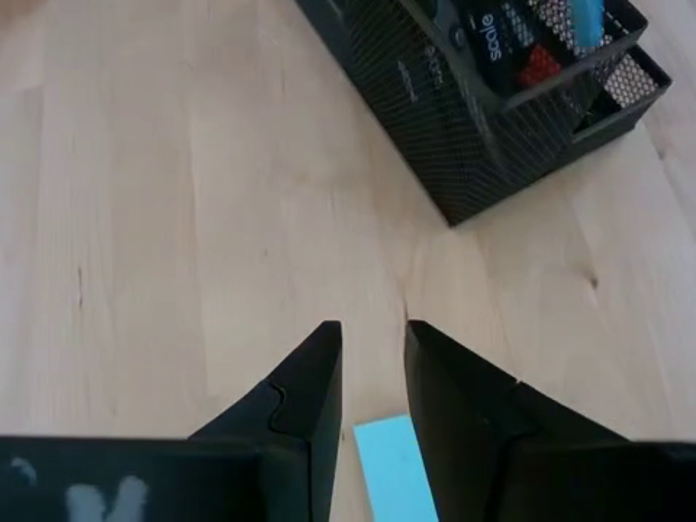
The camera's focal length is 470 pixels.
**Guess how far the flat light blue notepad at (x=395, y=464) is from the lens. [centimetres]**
19.2 centimeters

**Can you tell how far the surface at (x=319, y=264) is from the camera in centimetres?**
22.9 centimeters

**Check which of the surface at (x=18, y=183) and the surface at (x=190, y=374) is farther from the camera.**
the surface at (x=18, y=183)

